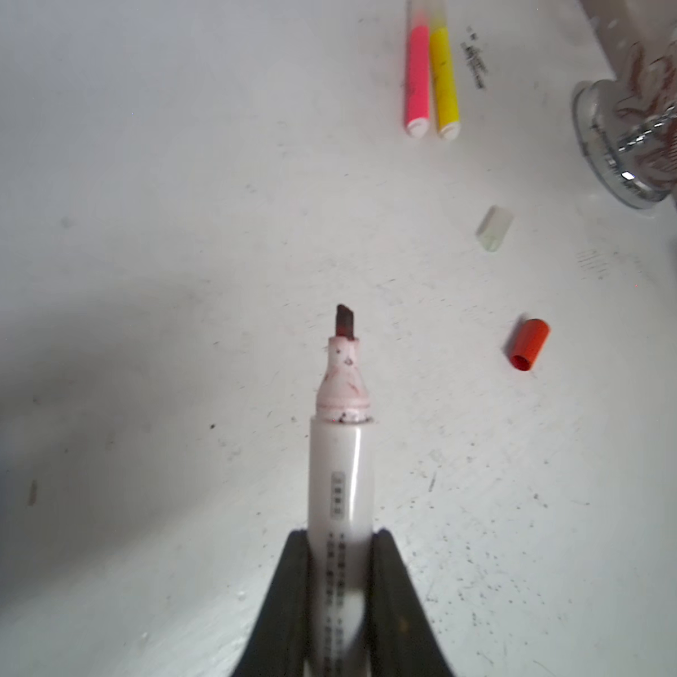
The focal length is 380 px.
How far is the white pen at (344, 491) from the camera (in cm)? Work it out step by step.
Actual span: about 1.4 cm
Opposite edges: (309, 490), (372, 492)
Span in the image = sqrt((372 - 309)^2 + (492 - 490)^2) = 63 px
Distance from the camera = focal length * actual span / span in the image = 380 * 1.4 / 63 = 8.4 cm
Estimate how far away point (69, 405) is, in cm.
15.5
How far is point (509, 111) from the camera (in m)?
0.361
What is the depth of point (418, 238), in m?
0.266
